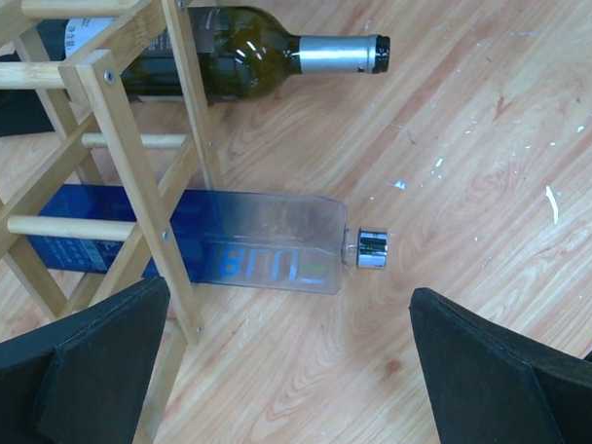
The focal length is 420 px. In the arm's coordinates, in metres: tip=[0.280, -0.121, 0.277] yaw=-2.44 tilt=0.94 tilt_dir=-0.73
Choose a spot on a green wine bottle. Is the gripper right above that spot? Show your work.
Green wine bottle: pixel (252, 54)
Spot straight below the gripper: (333, 275)
Error right in the image: about -0.062 m
Error up in the image: about 0.169 m
Image right, in the arm's axes = (cos(yaw), sin(yaw)) = (cos(-2.44), sin(-2.44)) = (-0.764, -0.645)
Image up, in the arm's axes = (-sin(yaw), cos(yaw)) = (0.645, -0.764)
Move = error right * image right + error up * image up = -0.062 * (-0.764, -0.645) + 0.169 * (0.645, -0.764) = (0.156, -0.089) m
Goal = tip + move = (0.280, -0.121) + (0.156, -0.089) = (0.436, -0.210) m
Length of the move = sqrt(0.156^2 + (-0.089)^2) = 0.180 m
Lined up (within 0.02 m)? 0.180 >= 0.02, so no
